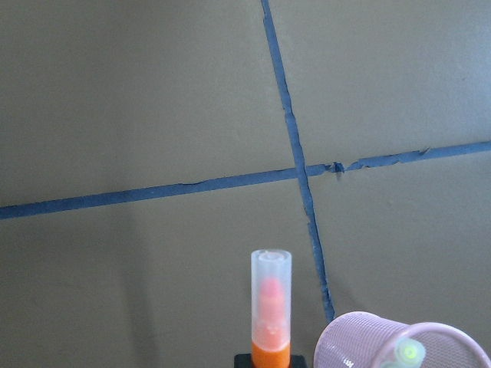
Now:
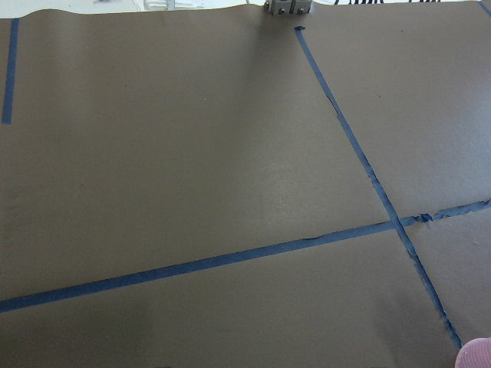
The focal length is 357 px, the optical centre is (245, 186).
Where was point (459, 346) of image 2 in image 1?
[331, 319]
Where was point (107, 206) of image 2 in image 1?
out of view
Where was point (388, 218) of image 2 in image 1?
[292, 164]
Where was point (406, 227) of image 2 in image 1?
[311, 177]
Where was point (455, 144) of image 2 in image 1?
[409, 72]
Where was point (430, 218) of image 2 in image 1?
[343, 169]
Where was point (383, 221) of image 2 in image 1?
[285, 168]
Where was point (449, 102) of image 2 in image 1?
[422, 11]
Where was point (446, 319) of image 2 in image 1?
[325, 288]
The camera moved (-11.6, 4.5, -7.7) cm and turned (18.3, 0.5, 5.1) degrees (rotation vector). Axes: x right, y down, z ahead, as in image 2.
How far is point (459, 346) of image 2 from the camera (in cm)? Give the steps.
Match in image 1: (331, 319)
Lens distortion: small
Corrected for the turn = (331, 319) rotated by (-18.3, -0.5, -5.1) degrees = (364, 461)
Parallax in y = 461 - 346 = 115 px
Pixels from centre = 461 - 186 = 275 px
Depth = (focal length · move down - pixels from centre · move ahead) / parallax = (357 · 4.5 - 275 · (-7.7)) / 115 = (1606.5 - (-2117.5)) / 115 = 3724 / 115 = 32.4 cm
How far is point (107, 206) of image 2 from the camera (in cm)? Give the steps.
Match in image 1: out of view, so can't triangulate
Estimated depth ≈ 36.3 cm
